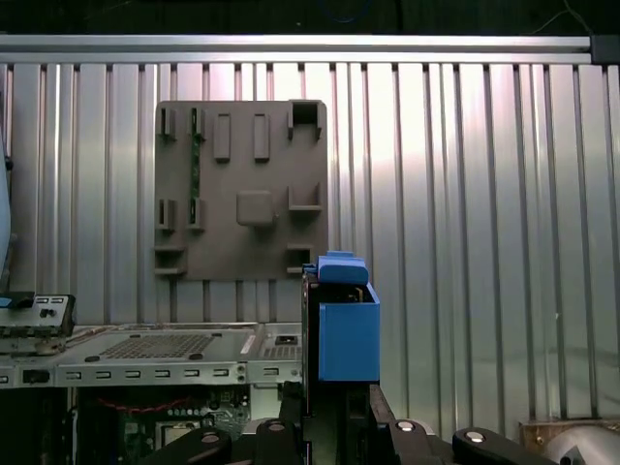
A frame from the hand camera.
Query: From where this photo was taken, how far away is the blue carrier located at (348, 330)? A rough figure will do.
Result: 5 inches from the camera.
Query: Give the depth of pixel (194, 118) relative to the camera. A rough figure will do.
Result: Close to 17 inches.
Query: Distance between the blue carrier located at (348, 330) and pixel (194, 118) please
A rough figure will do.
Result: roughly 15 inches
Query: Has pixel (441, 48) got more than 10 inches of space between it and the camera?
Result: yes
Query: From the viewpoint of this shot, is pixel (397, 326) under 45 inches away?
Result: yes
